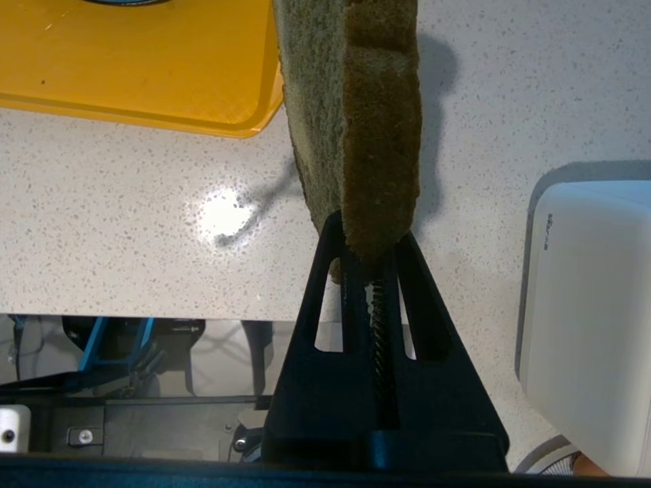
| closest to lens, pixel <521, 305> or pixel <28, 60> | Pixel <28, 60>. |
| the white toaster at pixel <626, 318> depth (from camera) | 30.9 centimeters. |
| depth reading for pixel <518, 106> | 41.2 centimeters. |
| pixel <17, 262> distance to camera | 39.4 centimeters. |
